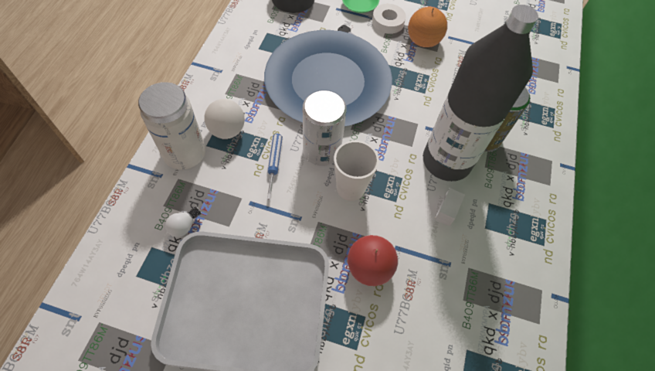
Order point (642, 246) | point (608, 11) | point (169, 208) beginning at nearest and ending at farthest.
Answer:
point (642, 246)
point (169, 208)
point (608, 11)

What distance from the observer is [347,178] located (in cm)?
65.6

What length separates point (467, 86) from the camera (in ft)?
1.91

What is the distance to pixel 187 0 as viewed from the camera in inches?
76.67

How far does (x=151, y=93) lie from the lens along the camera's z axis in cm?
64.3

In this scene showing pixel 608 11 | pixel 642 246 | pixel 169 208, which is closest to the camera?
pixel 642 246

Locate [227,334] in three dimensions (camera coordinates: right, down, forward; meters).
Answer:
(-0.138, 0.206, 0.622)

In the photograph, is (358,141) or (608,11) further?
(608,11)

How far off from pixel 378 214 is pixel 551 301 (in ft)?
0.94

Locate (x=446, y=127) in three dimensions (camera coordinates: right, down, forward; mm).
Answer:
(176, -85, 664)

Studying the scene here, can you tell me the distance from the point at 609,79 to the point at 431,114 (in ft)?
1.03

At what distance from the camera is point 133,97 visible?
5.523ft

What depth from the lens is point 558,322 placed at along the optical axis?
25.74 inches

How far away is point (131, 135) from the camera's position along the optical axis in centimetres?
160.1

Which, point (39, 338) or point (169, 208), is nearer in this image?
point (39, 338)

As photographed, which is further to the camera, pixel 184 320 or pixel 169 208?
pixel 169 208

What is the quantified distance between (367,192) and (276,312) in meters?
0.24

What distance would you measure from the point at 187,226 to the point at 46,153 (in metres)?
1.17

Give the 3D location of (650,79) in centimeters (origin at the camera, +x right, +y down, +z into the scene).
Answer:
(47.5, -15.6, 66.1)

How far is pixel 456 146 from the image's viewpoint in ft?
2.21

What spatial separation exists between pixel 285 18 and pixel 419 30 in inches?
10.93

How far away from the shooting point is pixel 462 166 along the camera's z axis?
28.26 inches

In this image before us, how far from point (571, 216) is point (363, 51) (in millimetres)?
476
